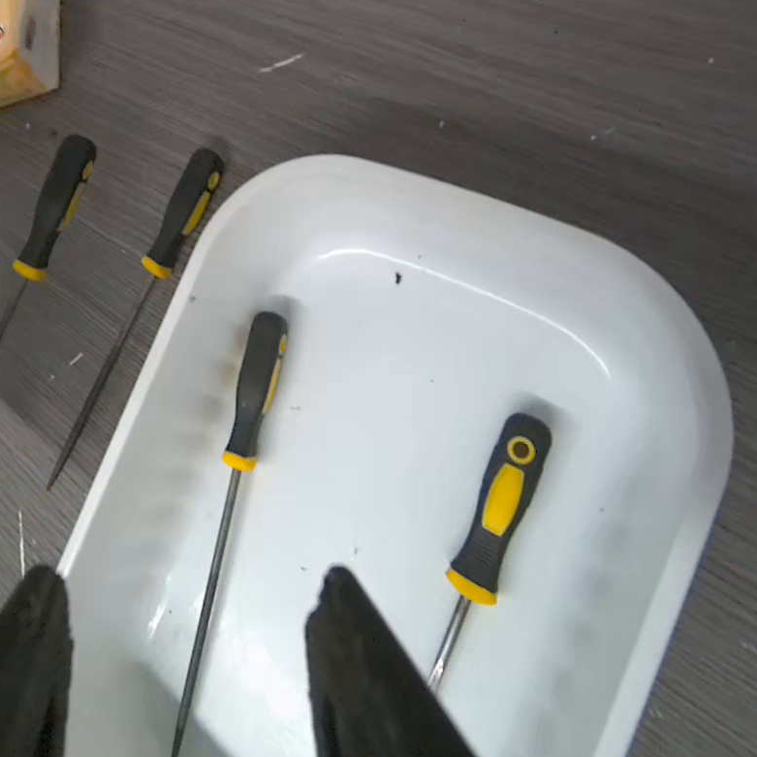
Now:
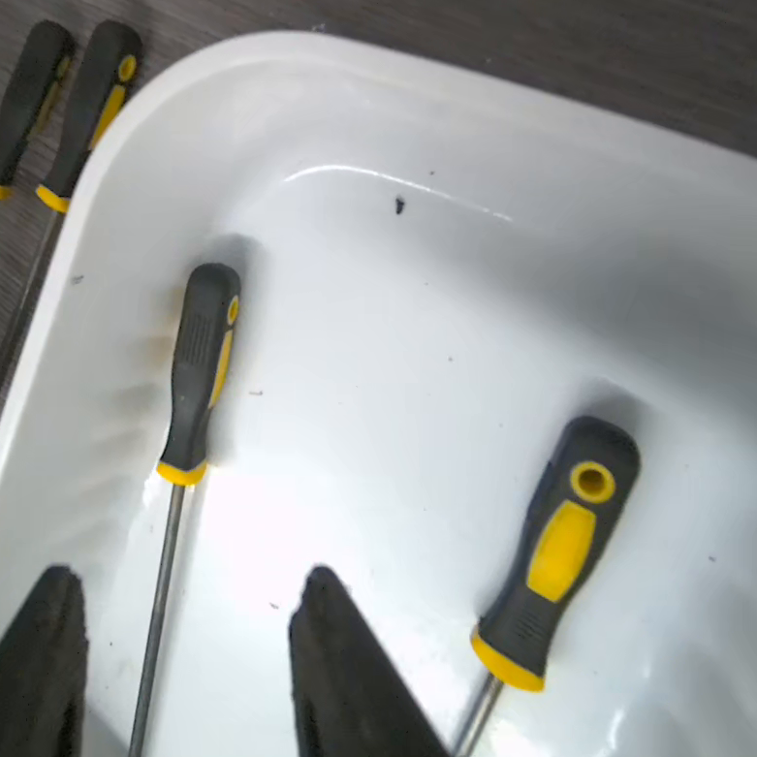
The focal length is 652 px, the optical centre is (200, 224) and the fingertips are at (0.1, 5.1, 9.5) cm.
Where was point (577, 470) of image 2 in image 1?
[511, 443]
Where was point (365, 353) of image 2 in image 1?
[374, 377]
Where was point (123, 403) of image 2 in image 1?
[201, 411]
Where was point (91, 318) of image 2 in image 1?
[195, 333]
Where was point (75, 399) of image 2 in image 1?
[172, 402]
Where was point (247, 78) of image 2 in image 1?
[309, 183]
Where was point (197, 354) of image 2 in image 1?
[258, 373]
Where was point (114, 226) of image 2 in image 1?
[211, 281]
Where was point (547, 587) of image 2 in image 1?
[495, 526]
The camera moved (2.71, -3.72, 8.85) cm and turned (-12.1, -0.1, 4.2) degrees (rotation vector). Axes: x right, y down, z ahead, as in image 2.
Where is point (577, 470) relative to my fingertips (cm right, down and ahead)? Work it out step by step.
In image 1: (511, 443)
Lens distortion: small
Corrected for the turn = (511, 443) rotated by (12.1, 0.1, -4.2) degrees = (509, 276)
Shift in y = 276 - 470 = -194 px
Pixels from centre = 276 - 224 = 52 px
Depth = (focal length * move down - pixels from centre * move ahead) / shift = (652 * (-3.72) - 52 * 8.85) / (-194) = (-2425.44 - 460.2) / (-194) = -2885.64 / (-194) = 14.9 cm
Right of the camera: about 8.7 cm
Down from the camera: about 5.3 cm
Offset = (right, down, depth) - fingertips = (8.7, 5.3, 14.9) - (0.1, 5.1, 9.5) = (8.6, 0.2, 5.4) cm
Is that point where the fingertips would close? no
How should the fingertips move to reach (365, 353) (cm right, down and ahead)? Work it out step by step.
In image 1: (374, 377)
Lens distortion: small
Corrected for the turn = (374, 377) rotated by (12.1, 0.1, -4.2) degrees = (376, 224)
Shift in y = 224 - 353 = -129 px
Pixels from centre = 224 - 224 = 0 px
Depth = (focal length * move down - pixels from centre * move ahead) / shift = (652 * (-3.72) - 0 * 8.85) / (-129) = (-2425.44 - 0) / (-129) = -2425.44 / (-129) = 18.8 cm
Right of the camera: about 4.8 cm
Down from the camera: about 3.5 cm
Offset = (right, down, depth) - fingertips = (4.8, 3.5, 18.8) - (0.1, 5.1, 9.5) = (4.7, -1.6, 9.3) cm
Is that point where the fingertips would close? no
